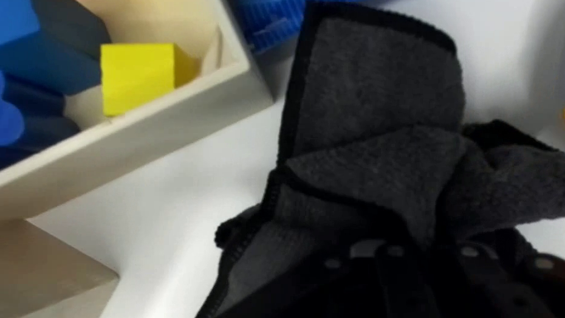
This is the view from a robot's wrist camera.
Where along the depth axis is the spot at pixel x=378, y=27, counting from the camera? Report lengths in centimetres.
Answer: 15.5
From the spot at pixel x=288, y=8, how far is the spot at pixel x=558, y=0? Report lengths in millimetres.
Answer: 126
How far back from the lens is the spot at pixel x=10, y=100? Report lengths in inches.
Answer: 7.4
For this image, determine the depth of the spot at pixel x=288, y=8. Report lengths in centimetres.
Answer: 19.8
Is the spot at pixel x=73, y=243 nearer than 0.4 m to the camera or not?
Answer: yes
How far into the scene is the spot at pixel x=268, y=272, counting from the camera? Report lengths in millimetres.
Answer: 131
